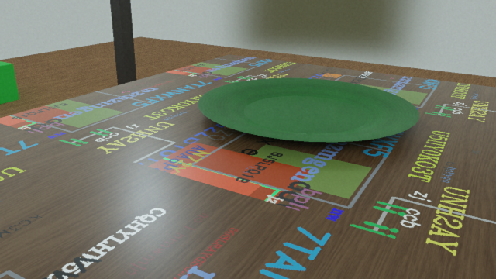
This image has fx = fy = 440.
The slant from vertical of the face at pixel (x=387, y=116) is 79°.
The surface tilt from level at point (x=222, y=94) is 10°.
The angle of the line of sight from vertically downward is 69°.
